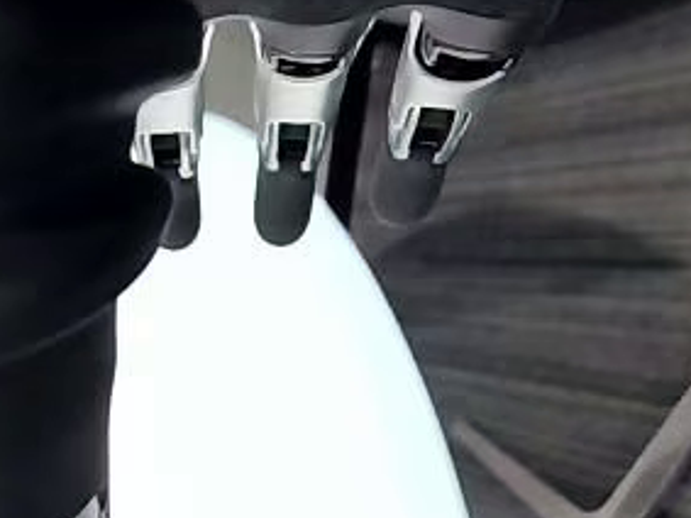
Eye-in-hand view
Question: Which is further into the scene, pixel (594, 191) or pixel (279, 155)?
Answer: Pixel (594, 191).

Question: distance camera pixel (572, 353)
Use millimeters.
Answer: 818 millimetres.

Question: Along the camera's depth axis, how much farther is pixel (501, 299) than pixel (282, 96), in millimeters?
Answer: 734 millimetres.

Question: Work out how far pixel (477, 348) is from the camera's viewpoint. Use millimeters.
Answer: 901 millimetres.

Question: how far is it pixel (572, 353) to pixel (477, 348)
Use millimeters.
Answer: 114 millimetres.

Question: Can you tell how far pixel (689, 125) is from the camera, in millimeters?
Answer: 773 millimetres.

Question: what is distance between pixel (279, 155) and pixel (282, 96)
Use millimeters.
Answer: 18 millimetres.

